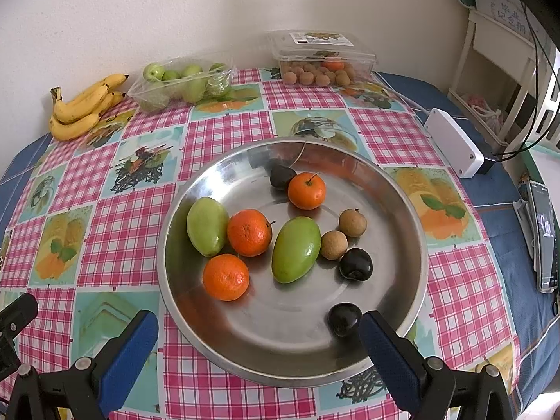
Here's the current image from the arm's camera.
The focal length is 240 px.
1. Claim one says the steel bowl at (274, 337) is the smaller object; claim two says the dark cherry at (354, 265) is the smaller object. Which is wrong, claim two or claim one?
claim one
2. If the steel bowl at (274, 337) were tagged 'large' and the green fruit at (298, 242) tagged 'small', would the tags be wrong?
no
